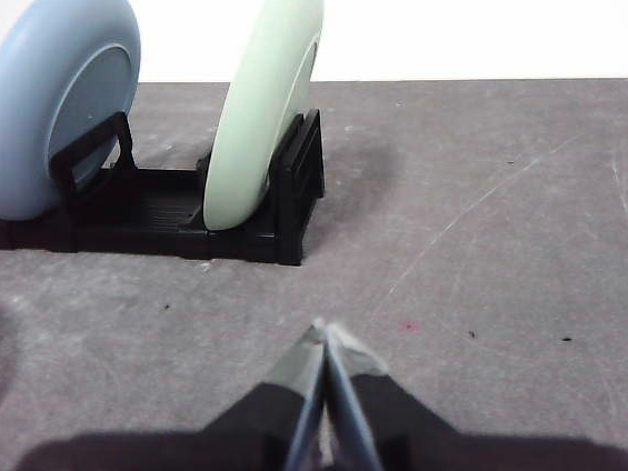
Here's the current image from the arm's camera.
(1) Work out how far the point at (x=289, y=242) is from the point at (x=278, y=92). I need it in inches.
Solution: 4.5 in.
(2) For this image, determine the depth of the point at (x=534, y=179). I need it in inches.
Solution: 17.8 in.
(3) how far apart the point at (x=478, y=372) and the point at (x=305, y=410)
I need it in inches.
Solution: 8.2 in.
